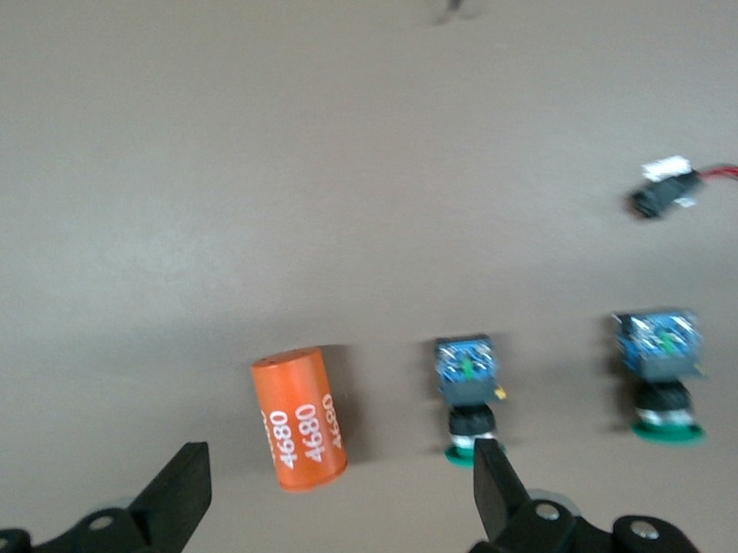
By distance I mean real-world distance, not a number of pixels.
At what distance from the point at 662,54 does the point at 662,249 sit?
0.400ft

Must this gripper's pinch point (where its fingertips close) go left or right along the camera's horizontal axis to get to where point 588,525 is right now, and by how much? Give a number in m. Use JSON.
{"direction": "right", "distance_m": 0.062}

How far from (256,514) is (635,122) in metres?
0.36

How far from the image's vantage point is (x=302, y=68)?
0.30 m

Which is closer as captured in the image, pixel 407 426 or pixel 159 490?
pixel 159 490

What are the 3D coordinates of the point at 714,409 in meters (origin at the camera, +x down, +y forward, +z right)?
(0.083, 0.286, 0.221)

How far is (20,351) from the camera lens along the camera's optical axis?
319mm

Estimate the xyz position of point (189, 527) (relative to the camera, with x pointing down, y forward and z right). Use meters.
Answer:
(0.074, 0.133, -0.055)

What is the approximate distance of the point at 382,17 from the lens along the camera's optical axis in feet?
0.95

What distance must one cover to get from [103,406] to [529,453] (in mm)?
299

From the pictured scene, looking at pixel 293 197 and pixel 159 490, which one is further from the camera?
pixel 293 197

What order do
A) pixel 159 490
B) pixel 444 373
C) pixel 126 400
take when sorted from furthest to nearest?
pixel 126 400, pixel 444 373, pixel 159 490

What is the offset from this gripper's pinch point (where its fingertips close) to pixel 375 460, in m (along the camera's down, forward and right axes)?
(0.060, 0.140, 0.012)

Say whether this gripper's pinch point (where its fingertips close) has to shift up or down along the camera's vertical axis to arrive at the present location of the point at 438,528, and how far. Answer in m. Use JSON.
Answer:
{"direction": "down", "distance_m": 0.106}

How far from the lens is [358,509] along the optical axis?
0.31 m

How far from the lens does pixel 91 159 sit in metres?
0.31

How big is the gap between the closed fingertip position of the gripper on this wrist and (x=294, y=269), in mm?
161

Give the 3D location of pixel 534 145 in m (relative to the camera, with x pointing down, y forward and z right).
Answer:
(-0.087, 0.286, 0.104)

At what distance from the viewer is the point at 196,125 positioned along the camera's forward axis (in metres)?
0.30

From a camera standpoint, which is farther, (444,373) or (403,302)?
(403,302)

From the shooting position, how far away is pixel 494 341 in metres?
0.29

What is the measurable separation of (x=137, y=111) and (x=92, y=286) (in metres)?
0.13

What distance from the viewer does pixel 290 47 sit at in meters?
0.30

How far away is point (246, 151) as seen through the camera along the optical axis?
0.30 meters

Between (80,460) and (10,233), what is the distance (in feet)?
0.56

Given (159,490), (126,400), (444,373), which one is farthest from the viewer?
(126,400)

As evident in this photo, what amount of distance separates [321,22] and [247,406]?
0.866 feet
